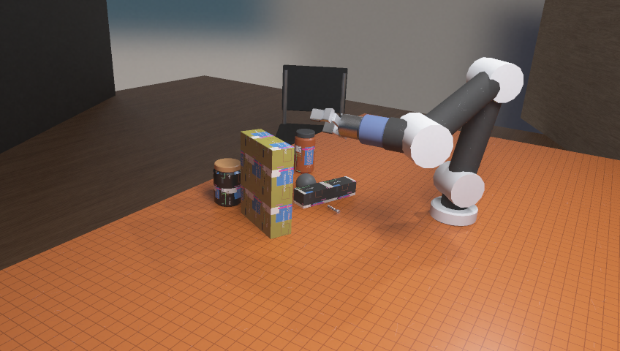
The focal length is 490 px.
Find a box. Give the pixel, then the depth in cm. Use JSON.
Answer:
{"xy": [267, 182], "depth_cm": 106.1}

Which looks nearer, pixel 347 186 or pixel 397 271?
pixel 397 271

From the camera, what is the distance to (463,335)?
0.818 m

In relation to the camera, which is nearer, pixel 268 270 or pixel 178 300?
pixel 178 300

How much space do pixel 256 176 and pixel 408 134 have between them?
14.05 inches

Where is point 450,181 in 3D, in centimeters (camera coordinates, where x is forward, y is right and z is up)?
(117.3, 33.7, -1.5)

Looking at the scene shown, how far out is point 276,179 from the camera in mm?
1047

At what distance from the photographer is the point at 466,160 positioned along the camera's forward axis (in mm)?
1163

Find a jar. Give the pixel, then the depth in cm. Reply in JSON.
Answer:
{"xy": [304, 151], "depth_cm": 145.1}

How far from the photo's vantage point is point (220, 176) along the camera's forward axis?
1.205 meters

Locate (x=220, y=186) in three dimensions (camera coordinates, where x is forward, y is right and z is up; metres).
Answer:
(1.215, -0.223, -0.028)

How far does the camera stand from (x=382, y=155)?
66.26 inches

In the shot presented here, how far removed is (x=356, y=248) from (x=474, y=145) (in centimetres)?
37.5

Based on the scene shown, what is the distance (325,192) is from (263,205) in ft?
0.772

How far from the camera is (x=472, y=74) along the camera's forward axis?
114.0cm

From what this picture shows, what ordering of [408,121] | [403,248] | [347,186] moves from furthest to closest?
[347,186], [403,248], [408,121]

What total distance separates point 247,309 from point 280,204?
0.929 feet

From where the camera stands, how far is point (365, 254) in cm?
105.0

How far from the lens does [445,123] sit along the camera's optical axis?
972mm
